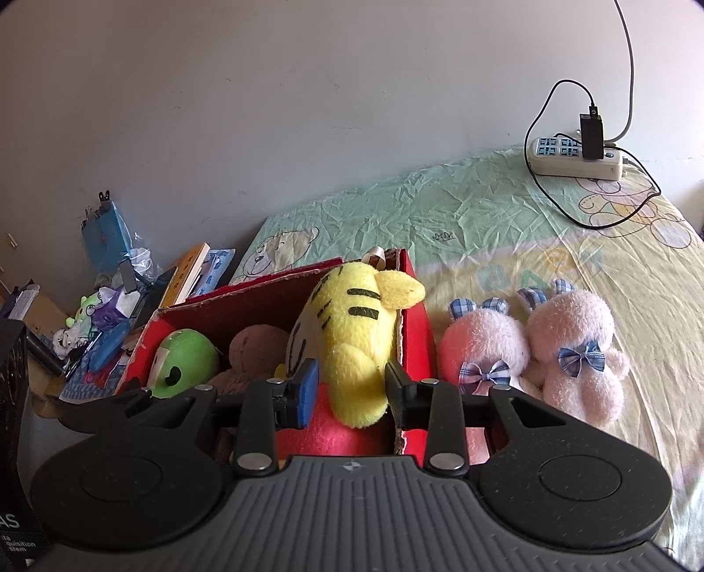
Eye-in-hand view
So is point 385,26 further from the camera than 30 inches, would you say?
no
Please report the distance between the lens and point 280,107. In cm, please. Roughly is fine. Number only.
56
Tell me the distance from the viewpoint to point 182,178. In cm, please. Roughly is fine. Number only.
69
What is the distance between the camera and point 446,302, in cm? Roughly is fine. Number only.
36
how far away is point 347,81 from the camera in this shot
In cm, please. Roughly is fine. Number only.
52
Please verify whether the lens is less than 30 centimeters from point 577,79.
no
